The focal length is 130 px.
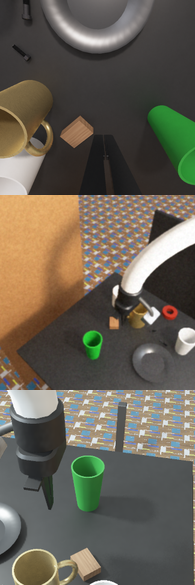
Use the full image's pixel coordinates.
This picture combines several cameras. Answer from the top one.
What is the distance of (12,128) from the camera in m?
0.195

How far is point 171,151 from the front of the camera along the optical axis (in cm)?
16.5

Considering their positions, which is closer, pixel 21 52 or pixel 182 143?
pixel 182 143

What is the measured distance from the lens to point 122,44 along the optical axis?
7.52 inches

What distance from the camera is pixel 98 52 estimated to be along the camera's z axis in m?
0.193

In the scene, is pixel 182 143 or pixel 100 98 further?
pixel 100 98

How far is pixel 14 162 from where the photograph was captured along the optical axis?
0.658 ft

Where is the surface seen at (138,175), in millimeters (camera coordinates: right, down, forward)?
(97, 182, 308)

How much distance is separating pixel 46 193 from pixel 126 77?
33.8 cm

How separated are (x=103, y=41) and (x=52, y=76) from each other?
0.101m

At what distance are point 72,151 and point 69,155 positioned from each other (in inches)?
0.55

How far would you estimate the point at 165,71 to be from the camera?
22.3 cm

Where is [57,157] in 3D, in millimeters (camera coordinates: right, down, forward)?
(-88, 131, 281)

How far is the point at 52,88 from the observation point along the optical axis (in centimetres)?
22.5

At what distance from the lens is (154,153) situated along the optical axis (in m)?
0.287

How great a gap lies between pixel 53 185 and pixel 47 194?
0.037m
